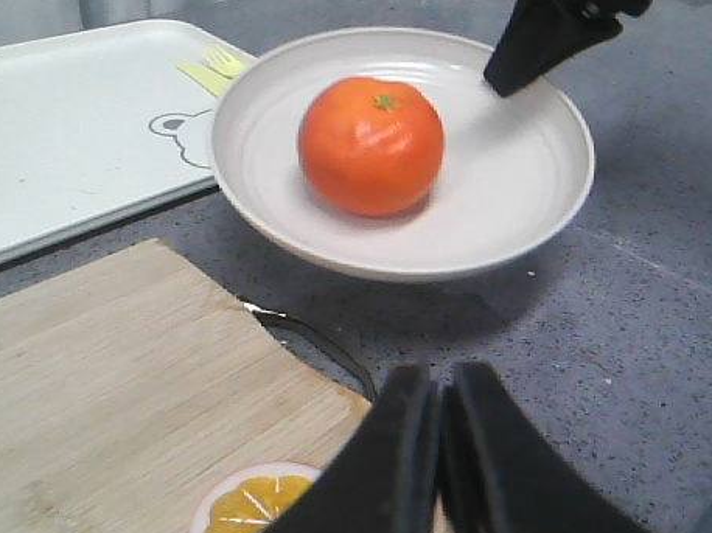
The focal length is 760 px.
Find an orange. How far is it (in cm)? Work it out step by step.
Location: (370, 139)
Endpoints: (299, 146), (443, 146)
Apparent size = 443 - 299 = 144 px
Actual size ≈ 7.1 cm
Depth = focal length * actual size / apparent size = 760 * 7.1 / 144 = 37.5 cm
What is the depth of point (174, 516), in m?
0.277
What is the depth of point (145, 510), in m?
0.278
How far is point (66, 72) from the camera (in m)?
0.606
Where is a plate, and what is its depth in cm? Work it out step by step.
Location: (516, 176)
Endpoints: (210, 154), (593, 154)
Apparent size = 593 - 210 = 383 px
Actual size ≈ 19.1 cm
Depth = focal length * actual size / apparent size = 760 * 19.1 / 383 = 37.9 cm
